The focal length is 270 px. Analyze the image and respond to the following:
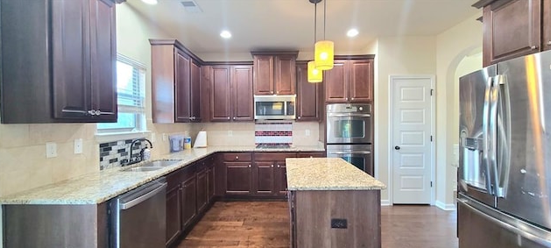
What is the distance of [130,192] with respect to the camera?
6.58ft

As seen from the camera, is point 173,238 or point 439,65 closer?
point 173,238

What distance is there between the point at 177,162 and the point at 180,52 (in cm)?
160

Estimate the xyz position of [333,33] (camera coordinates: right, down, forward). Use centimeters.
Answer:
(88, -137, 411)

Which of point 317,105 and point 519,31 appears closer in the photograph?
point 519,31

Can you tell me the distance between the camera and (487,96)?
185 centimetres

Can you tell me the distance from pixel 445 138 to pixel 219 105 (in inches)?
146

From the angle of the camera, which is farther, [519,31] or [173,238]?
[173,238]

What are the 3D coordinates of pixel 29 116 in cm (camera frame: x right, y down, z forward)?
(-154, -5, 169)

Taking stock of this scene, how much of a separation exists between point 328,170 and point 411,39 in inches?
117

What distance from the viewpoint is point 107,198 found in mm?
1741

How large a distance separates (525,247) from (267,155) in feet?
11.0

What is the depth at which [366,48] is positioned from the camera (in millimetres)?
4847

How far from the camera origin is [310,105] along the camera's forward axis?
4793 mm

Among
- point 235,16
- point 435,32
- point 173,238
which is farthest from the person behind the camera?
point 435,32

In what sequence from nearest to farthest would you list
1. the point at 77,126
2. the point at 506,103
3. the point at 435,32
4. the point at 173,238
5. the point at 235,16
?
the point at 506,103 < the point at 77,126 < the point at 173,238 < the point at 235,16 < the point at 435,32

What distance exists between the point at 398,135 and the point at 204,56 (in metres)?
3.75

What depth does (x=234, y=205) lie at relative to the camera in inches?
173

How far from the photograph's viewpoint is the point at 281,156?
14.9ft

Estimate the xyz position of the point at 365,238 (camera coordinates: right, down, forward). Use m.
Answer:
(0.66, 0.84, 1.97)

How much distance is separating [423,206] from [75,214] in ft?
14.6

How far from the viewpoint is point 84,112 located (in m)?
1.94

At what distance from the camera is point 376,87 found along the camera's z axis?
436 centimetres
